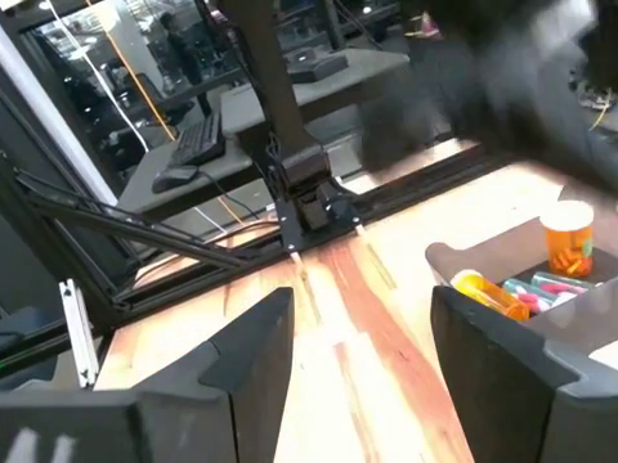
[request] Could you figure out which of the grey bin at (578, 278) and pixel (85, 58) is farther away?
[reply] pixel (85, 58)
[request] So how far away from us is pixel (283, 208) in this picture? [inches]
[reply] 29.8
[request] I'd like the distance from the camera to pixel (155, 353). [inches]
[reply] 22.9
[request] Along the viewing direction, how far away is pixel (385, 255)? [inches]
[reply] 22.5
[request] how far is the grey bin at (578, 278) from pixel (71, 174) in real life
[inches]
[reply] 133.9
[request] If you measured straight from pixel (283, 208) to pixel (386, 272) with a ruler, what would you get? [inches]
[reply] 10.9
